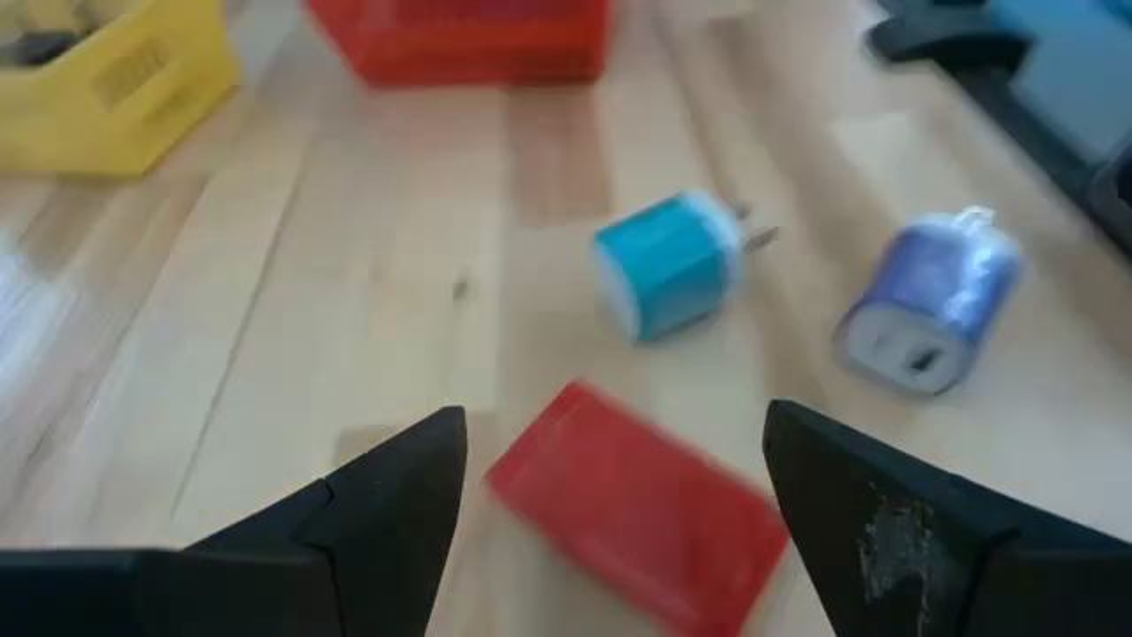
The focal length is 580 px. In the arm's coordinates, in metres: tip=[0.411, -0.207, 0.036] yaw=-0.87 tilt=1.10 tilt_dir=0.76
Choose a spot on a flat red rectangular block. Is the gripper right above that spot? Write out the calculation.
Flat red rectangular block: pixel (639, 505)
Spot straight below the gripper: (628, 484)
Error right in the picture ≈ 0.001 m
Error up in the picture ≈ -0.005 m
Picture right, in the arm's axes = (cos(yaw), sin(yaw)) = (cos(-0.87), sin(-0.87)) = (0.645, -0.764)
Picture up, in the arm's axes = (-sin(yaw), cos(yaw)) = (0.764, 0.645)
Move = error right × picture right + error up × picture up = 0.001 × (0.645, -0.764) + (-0.005) × (0.764, 0.645) = (-0.003, -0.004) m
Goal = tip + move = (0.411, -0.207) + (-0.003, -0.004) = (0.408, -0.211) m
Length of the move = √((-0.003)² + (-0.004)²) = 0.005 m
Lined up (within 0.02 m)? 0.005 < 0.02, so yes
